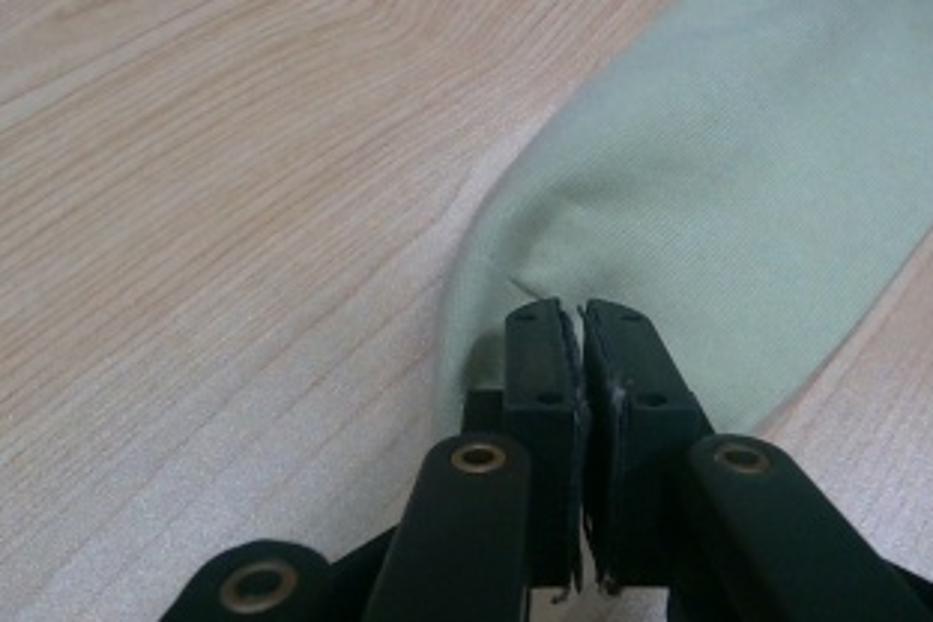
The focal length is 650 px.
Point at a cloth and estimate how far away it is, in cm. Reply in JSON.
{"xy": [728, 192], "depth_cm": 11.7}
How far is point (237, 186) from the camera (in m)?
0.130
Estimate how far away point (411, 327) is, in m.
0.119
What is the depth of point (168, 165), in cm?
13.1
